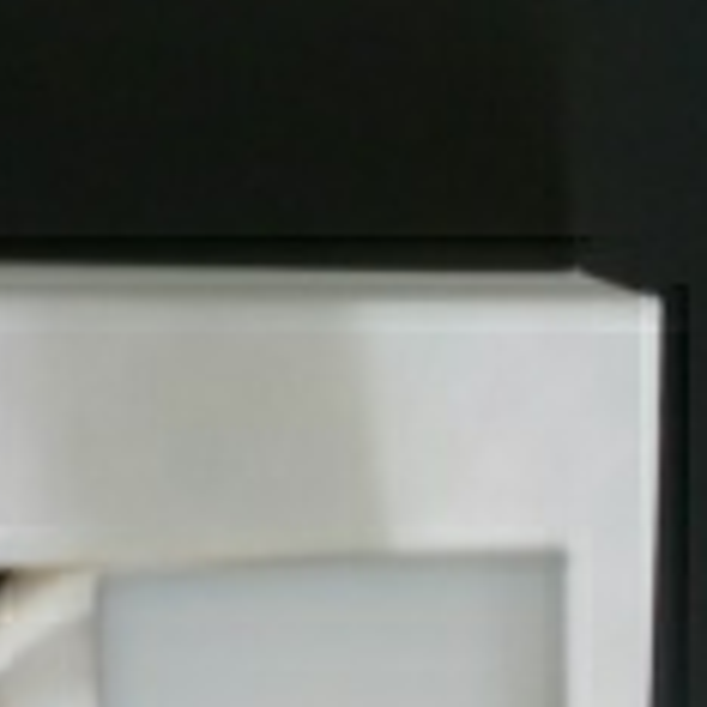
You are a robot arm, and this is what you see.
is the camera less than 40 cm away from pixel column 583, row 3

yes

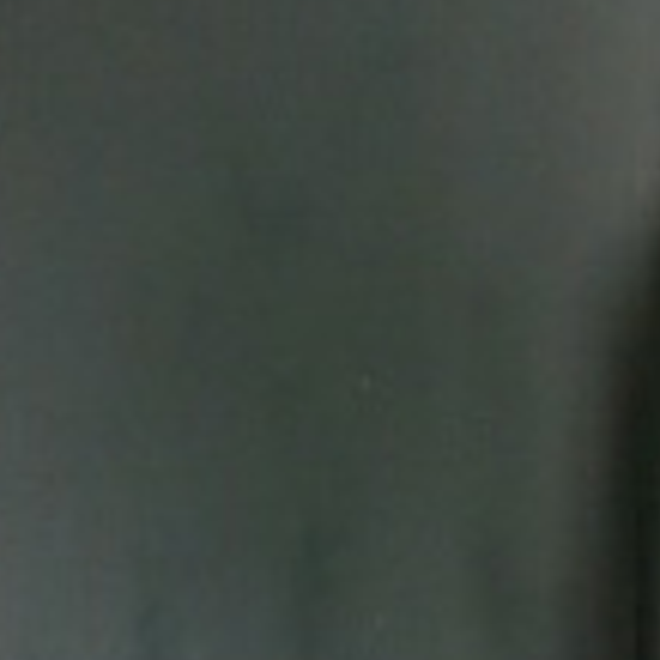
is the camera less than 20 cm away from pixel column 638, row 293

yes

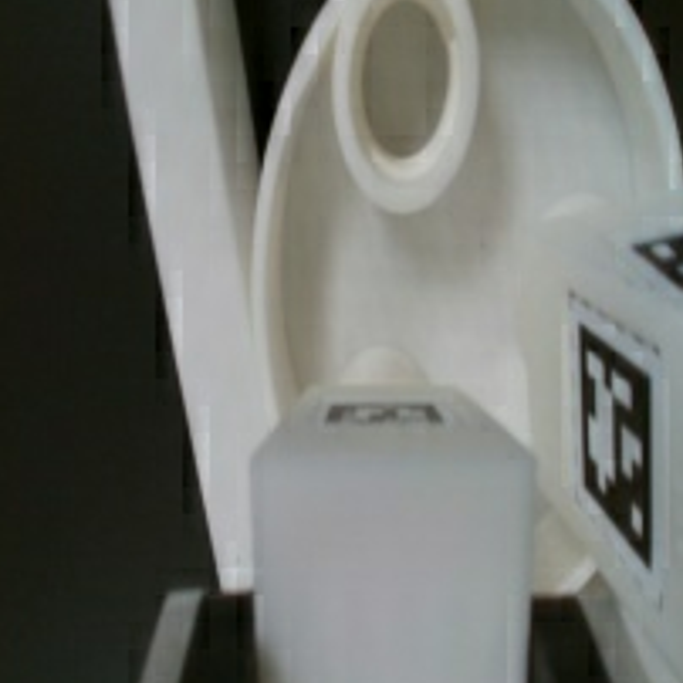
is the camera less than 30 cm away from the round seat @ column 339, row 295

yes

